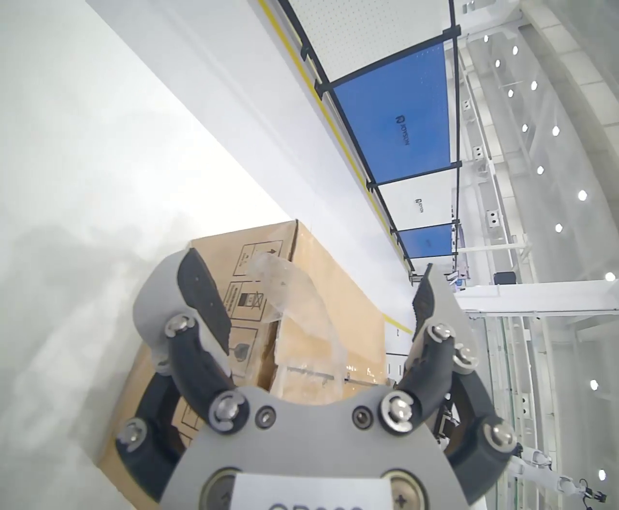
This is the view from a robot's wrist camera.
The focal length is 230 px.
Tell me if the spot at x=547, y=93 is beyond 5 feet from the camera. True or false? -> true
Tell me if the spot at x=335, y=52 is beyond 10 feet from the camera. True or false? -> false
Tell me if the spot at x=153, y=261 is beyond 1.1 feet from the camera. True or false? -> false
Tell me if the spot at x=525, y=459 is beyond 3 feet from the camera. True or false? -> true
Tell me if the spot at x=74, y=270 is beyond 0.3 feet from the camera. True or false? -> true
